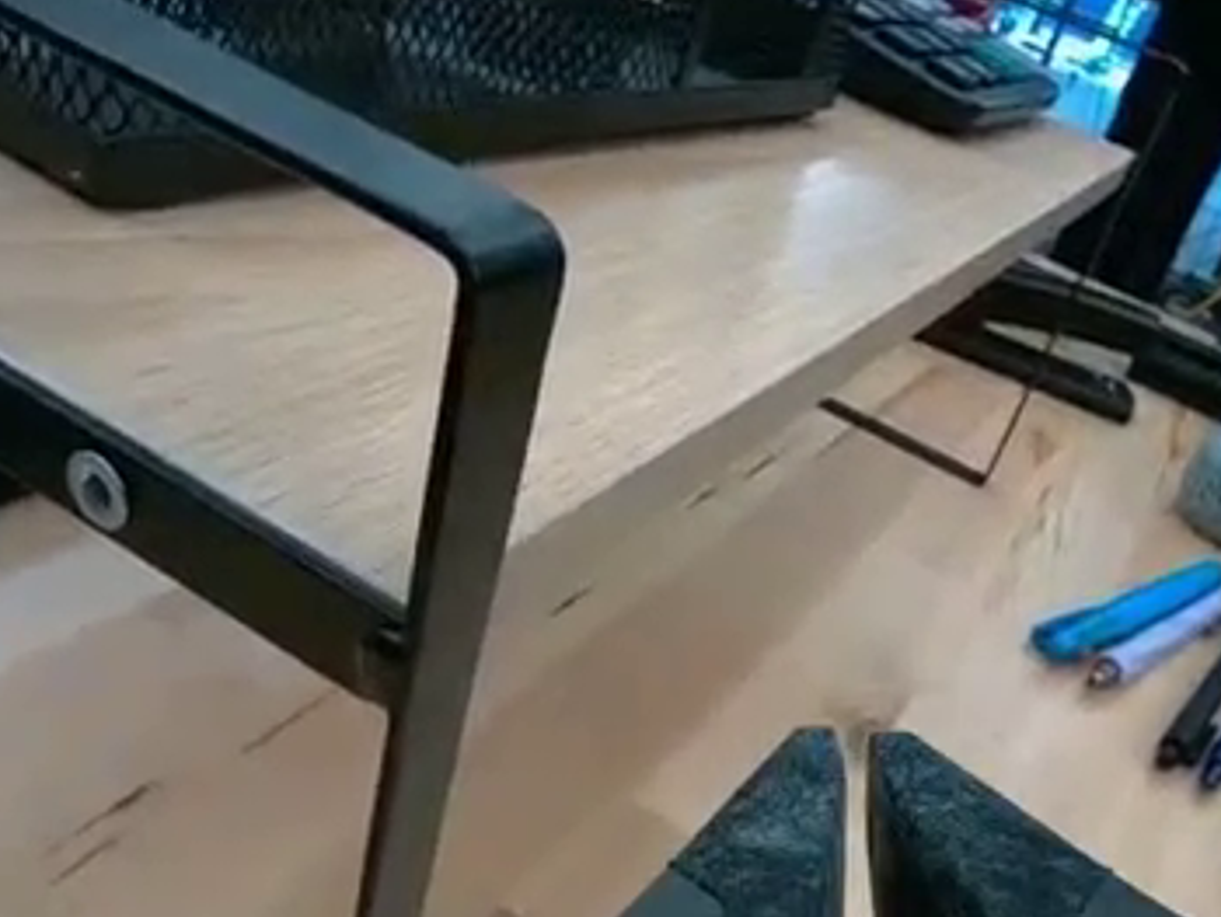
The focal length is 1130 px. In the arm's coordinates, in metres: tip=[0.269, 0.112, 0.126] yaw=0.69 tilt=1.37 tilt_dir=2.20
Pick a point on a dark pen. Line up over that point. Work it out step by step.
Dark pen: at (1187, 737)
Going straight down, the gripper lands: below the picture
Offset right in the picture ≈ 0.174 m
Offset up in the picture ≈ 0.206 m
Picture right, in the arm's axes = (cos(yaw), sin(yaw)) = (cos(0.69), sin(0.69)) = (0.771, 0.637)
Picture up, in the arm's axes = (-sin(yaw), cos(yaw)) = (-0.637, 0.771)
Move = offset right · picture right + offset up · picture up = 0.174 · (0.771, 0.637) + 0.206 · (-0.637, 0.771) = (0.003, 0.270) m
Target = tip + move = (0.269, 0.112) + (0.003, 0.270) = (0.272, 0.382) m
Distance to move = √(0.003² + 0.270²) = 0.270 m
Lined up already (within 0.02 m)? 0.270 ≥ 0.02, so no
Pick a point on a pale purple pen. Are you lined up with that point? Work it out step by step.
Pale purple pen: at (1212, 611)
Going straight down, the gripper lands: below the picture
Offset right in the picture ≈ 0.212 m
Offset up in the picture ≈ 0.292 m
Picture right, in the arm's axes = (cos(yaw), sin(yaw)) = (cos(0.69), sin(0.69)) = (0.771, 0.637)
Picture up, in the arm's axes = (-sin(yaw), cos(yaw)) = (-0.637, 0.771)
Move = offset right · picture right + offset up · picture up = 0.212 · (0.771, 0.637) + 0.292 · (-0.637, 0.771) = (-0.023, 0.360) m
Target = tip + move = (0.269, 0.112) + (-0.023, 0.360) = (0.246, 0.472) m
Distance to move = √((-0.023)² + 0.360²) = 0.361 m
Lined up (within 0.02 m)? 0.361 ≥ 0.02, so no
